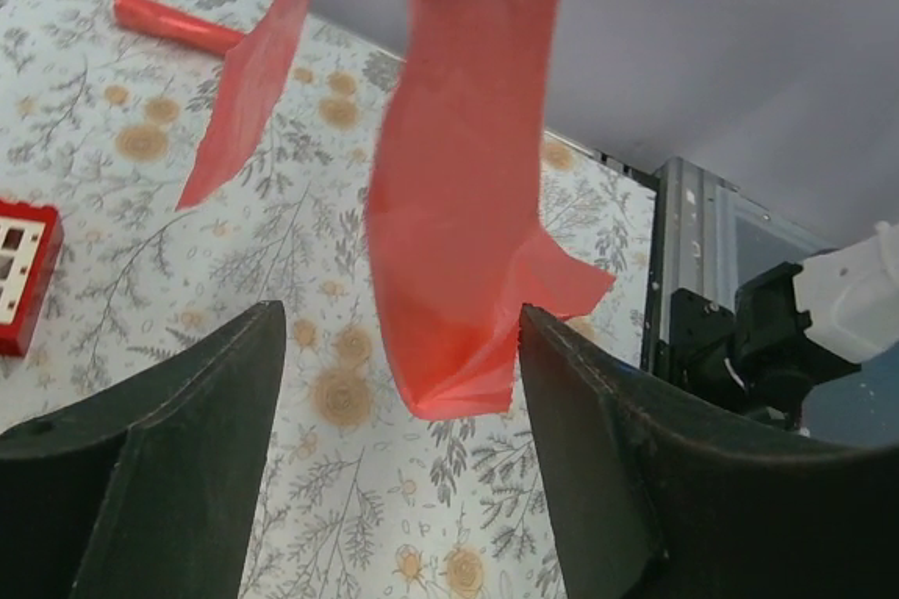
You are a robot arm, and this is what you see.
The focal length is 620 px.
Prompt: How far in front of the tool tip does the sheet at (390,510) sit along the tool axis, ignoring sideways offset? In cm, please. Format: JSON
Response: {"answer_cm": 4.3}

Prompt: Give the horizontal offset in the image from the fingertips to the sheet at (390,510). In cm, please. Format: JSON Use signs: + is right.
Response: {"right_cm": -1.0}

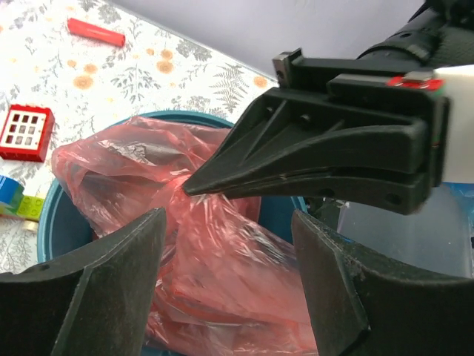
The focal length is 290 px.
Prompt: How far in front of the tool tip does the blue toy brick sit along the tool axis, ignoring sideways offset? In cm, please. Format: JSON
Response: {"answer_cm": 14.1}

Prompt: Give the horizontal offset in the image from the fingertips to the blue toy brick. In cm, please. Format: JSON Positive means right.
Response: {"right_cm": -29.7}

